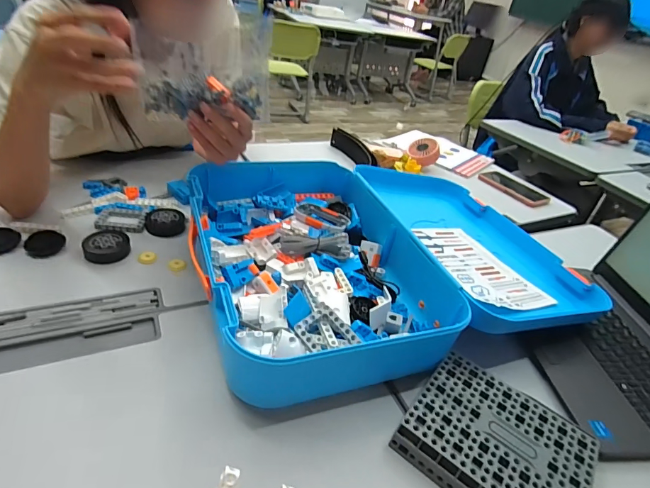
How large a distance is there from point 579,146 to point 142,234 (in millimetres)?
1396

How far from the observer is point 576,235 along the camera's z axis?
809 mm

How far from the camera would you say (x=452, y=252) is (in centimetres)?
63.7

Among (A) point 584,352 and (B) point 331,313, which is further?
(A) point 584,352

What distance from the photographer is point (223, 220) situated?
62.1 cm

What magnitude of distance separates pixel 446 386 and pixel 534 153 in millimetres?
1145

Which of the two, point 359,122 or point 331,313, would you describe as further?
point 359,122

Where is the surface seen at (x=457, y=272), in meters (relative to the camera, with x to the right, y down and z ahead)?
(0.193, 0.042, 0.578)

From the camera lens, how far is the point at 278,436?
400 millimetres

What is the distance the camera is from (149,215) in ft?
2.031

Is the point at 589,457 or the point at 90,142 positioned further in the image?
the point at 90,142

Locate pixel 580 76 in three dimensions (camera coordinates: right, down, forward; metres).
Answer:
(1.007, -0.659, 1.565)

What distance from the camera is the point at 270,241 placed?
0.584 metres

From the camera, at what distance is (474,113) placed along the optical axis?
1771mm

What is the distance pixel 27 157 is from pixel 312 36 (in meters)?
2.201

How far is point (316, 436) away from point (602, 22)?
5.575ft

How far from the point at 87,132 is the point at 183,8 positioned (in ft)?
0.872

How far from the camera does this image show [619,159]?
129.3cm

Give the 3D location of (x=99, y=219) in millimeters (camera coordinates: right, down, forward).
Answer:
(-342, -37, 603)

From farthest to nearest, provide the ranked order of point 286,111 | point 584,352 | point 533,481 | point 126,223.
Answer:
point 286,111
point 126,223
point 584,352
point 533,481

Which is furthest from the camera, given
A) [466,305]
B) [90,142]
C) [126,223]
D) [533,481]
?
[90,142]

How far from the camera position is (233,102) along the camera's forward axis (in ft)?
1.653

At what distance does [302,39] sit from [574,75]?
58.80 inches
